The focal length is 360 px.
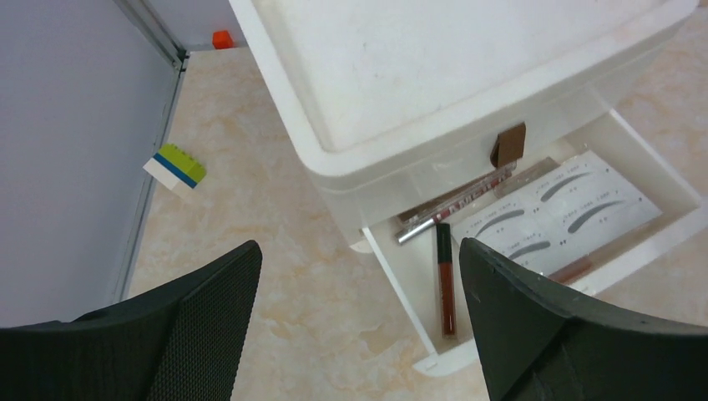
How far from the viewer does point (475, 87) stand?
22.7cm

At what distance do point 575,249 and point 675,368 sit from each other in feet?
0.935

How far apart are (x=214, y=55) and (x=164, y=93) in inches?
4.64

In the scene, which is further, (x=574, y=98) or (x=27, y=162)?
(x=27, y=162)

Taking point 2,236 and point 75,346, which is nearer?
point 75,346

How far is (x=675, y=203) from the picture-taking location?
0.935ft

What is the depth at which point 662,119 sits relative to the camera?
0.459m

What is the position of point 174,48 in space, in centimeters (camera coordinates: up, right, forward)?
(27.0, -32.9, 63.6)

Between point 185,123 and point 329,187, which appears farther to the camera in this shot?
point 185,123

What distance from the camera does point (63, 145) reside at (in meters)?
0.445

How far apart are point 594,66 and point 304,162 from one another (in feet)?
0.605

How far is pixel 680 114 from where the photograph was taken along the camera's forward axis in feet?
1.507

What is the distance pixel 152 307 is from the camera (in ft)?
0.261

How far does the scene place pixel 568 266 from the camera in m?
0.298

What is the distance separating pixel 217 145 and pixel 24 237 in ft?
0.804

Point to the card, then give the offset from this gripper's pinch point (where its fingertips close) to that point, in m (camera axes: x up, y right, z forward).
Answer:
(555, 209), offset (0.012, 0.174, 0.170)

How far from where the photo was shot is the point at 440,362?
0.254 metres

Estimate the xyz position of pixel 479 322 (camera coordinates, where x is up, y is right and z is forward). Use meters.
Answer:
(-0.042, 0.041, 0.124)
